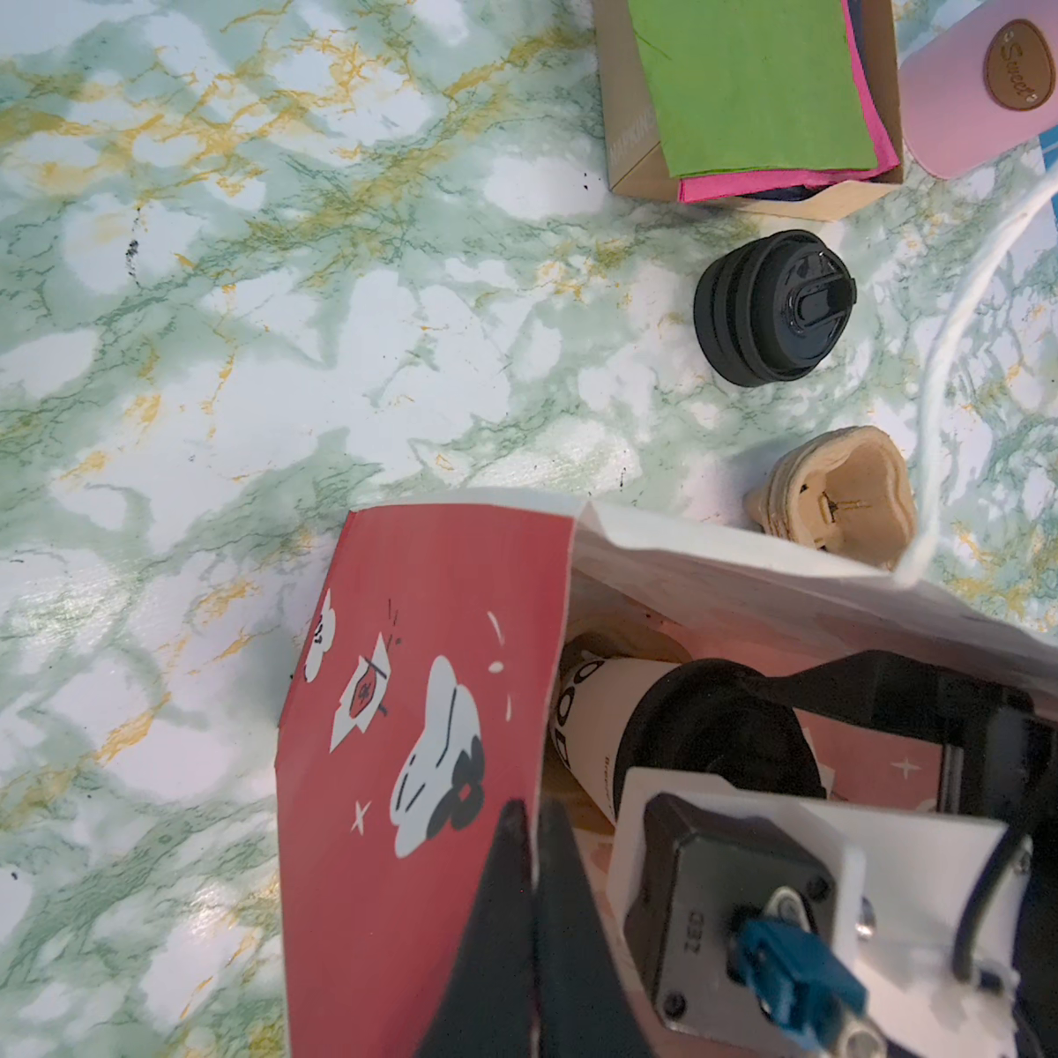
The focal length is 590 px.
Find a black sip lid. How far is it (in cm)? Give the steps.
Location: (777, 295)
Opposite edges: (743, 246), (807, 373)
Size in pixels = sqrt((807 - 743)**2 + (373 - 246)**2) = 142 px
Real size ~ 8.5 cm
Distance from the camera = focal length * real size / size in pixels = 590 * 8.5 / 142 = 35.3 cm
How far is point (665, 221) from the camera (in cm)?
40.2
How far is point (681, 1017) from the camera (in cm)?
11.3
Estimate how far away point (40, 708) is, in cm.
26.2
